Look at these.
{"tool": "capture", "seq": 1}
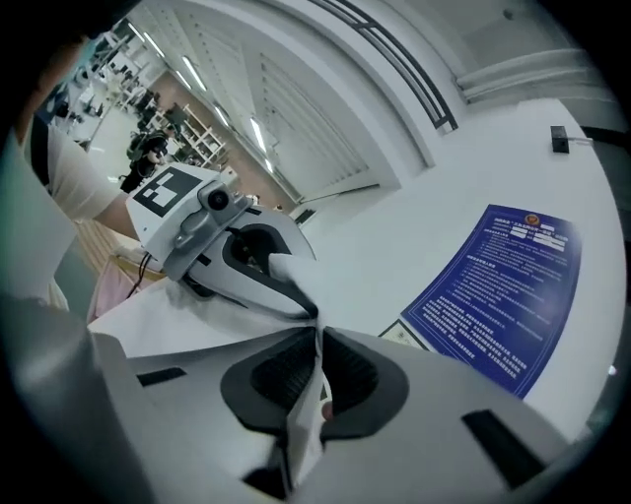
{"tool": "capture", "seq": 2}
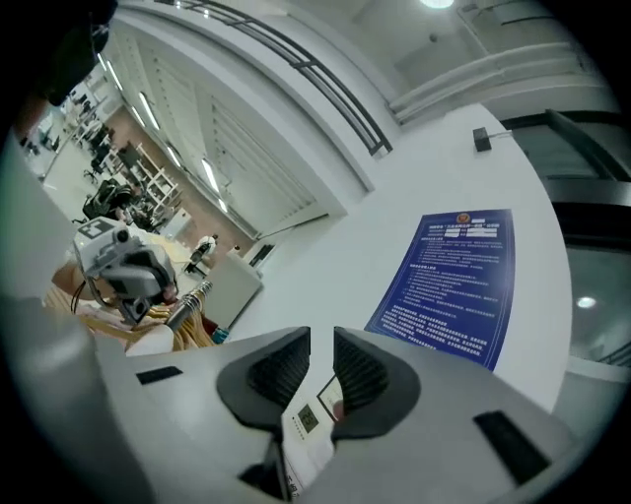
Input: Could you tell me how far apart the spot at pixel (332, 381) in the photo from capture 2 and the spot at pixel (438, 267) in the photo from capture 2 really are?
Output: 16.0 inches
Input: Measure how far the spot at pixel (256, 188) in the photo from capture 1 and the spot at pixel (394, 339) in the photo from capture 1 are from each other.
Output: 278.5 inches
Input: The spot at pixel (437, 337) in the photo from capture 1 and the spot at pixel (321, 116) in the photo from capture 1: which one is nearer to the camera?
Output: The spot at pixel (437, 337) in the photo from capture 1
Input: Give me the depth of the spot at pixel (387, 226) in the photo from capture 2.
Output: 24.8 inches
